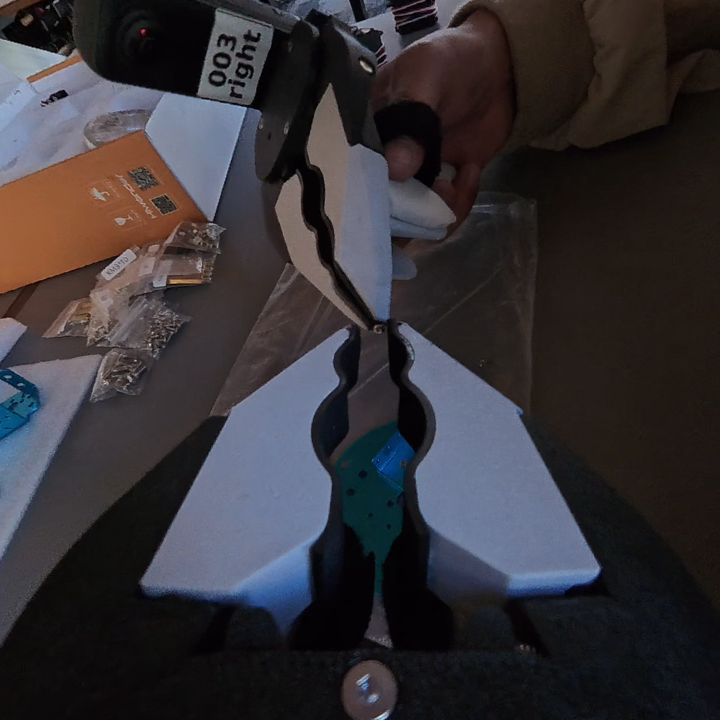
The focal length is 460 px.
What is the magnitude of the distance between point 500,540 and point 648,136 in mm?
327

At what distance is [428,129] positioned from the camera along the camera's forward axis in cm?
18.9

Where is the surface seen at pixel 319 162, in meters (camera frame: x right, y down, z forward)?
(-0.015, -0.079, 0.186)

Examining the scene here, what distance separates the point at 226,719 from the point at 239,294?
312mm

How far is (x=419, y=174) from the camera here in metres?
0.198

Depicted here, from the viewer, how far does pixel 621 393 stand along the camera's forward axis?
0.657 feet

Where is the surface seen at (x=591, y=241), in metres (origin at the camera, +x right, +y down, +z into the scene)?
(0.133, -0.068, 0.258)

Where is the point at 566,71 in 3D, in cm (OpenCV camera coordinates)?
(12.1, -16.6, 26.4)

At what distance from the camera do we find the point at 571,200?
283 mm

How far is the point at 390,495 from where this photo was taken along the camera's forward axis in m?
0.204

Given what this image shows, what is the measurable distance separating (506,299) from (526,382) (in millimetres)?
56

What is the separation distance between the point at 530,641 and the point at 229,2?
0.255 m

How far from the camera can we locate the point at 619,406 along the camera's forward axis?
0.647ft

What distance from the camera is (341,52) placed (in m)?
0.183

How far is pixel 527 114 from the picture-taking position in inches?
10.62

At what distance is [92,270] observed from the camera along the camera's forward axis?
0.438 m
